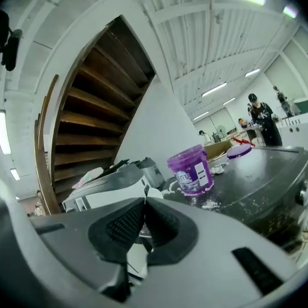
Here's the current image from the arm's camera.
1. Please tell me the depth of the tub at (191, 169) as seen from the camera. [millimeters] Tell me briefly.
Roughly 309 mm.
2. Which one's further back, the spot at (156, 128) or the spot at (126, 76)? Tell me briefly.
I'd go with the spot at (156, 128).
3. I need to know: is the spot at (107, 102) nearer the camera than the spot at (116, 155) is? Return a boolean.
true
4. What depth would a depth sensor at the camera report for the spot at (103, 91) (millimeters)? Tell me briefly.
It's 926 mm away.
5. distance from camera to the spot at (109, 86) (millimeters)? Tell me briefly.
Looks like 899 mm.
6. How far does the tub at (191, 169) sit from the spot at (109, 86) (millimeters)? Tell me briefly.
Just about 1285 mm.
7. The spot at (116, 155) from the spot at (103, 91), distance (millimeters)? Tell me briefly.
That's roughly 1238 mm.
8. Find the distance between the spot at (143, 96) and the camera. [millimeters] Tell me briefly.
That's 1558 mm.
